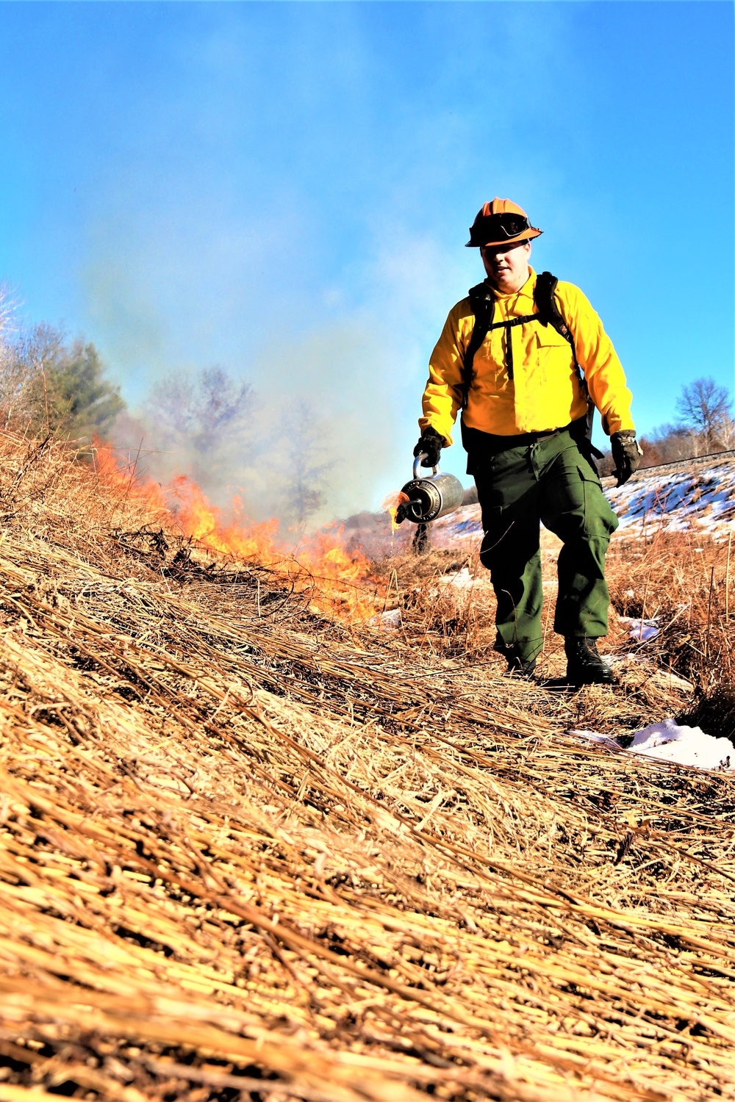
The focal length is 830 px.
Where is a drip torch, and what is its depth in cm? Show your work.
Location: (428, 496)
Opposite edges: (395, 515), (457, 478)
Size in the image = sqrt((457 - 395)**2 + (515 - 478)**2) = 72 px
Physical size ~ 27.4 cm
Distance = focal length * physical size / size in the image = 830 * 27.4 / 72 = 315.9 cm
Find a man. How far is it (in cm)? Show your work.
Location: (532, 436)
Opposite edges: (499, 198), (572, 681)
Size in the image = sqrt((572 - 499)**2 + (681 - 198)**2) = 488 px
Physical size ~ 184.5 cm
Distance = focal length * physical size / size in the image = 830 * 184.5 / 488 = 313.8 cm
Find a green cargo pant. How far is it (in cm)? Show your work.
Location: (516, 539)
Opposite edges: (536, 442), (538, 654)
Size in the image = sqrt((538 - 536)**2 + (654 - 442)**2) = 212 px
Physical size ~ 80.4 cm
Distance = focal length * physical size / size in the image = 830 * 80.4 / 212 = 314.8 cm
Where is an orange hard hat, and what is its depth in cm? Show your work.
Location: (500, 225)
Opposite edges: (470, 229), (541, 229)
Size in the image = 541 - 470 = 71 px
Physical size ~ 26.8 cm
Distance = focal length * physical size / size in the image = 830 * 26.8 / 71 = 313.3 cm
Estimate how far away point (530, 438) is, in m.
3.17
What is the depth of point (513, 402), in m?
3.13
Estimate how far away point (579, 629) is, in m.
2.96
